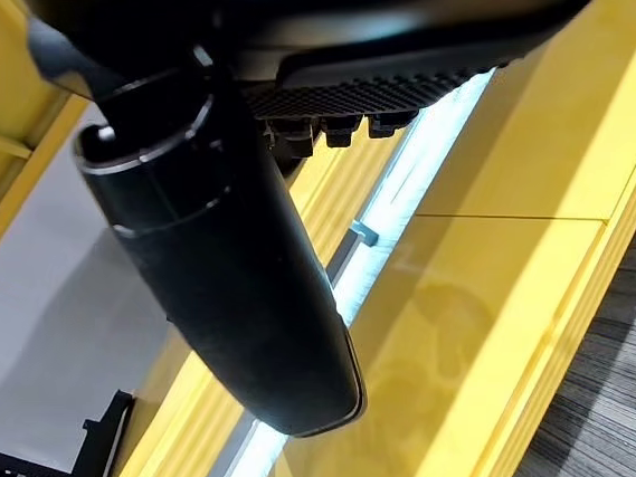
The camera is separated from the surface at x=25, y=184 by 498 millimetres.
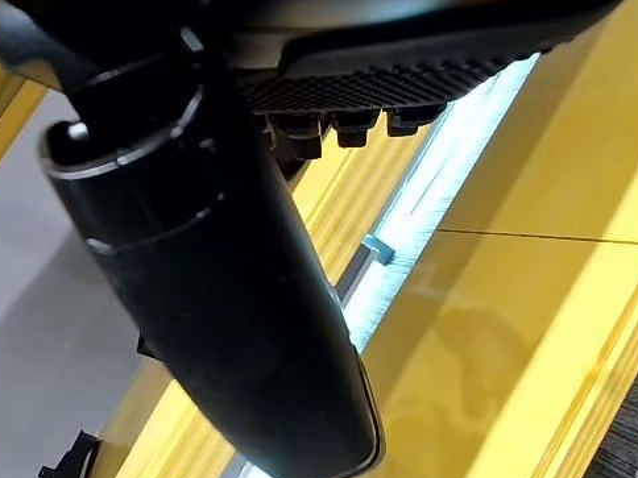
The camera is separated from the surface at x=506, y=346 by 485 millimetres.
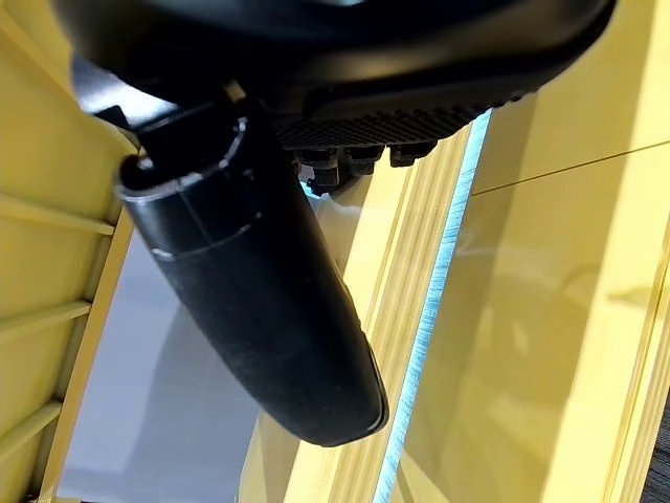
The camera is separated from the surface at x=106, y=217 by 493 millimetres.
